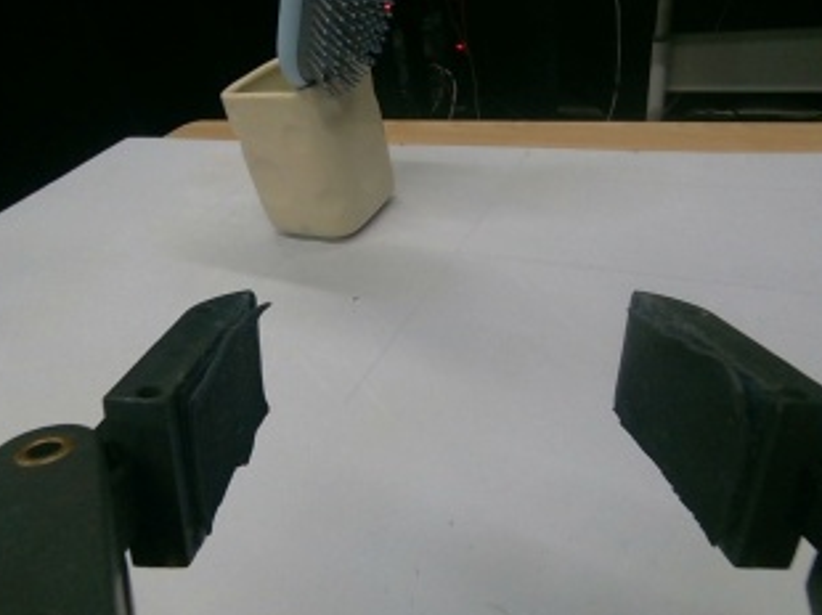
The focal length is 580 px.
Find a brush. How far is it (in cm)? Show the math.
Location: (330, 27)
Edges: (279, 46), (380, 46)
Apparent size = 380 − 279 = 101 px
True size ≈ 5.8 cm
Depth = focal length × true size / apparent size = 580 × 5.8 / 101 = 33.3 cm
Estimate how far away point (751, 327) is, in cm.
26.8
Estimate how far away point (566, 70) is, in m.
1.825
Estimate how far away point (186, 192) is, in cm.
54.0
